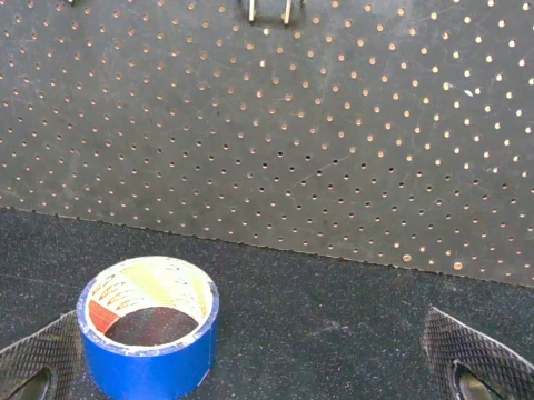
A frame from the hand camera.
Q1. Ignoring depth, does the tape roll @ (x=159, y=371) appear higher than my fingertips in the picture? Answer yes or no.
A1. No

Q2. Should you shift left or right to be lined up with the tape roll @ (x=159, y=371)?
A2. left

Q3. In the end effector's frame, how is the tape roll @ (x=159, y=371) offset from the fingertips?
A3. Left by 5.7 cm, down by 11.6 cm and forward by 6.8 cm

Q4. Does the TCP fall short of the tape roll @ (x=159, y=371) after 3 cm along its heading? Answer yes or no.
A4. Yes

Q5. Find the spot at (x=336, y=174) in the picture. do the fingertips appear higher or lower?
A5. Lower

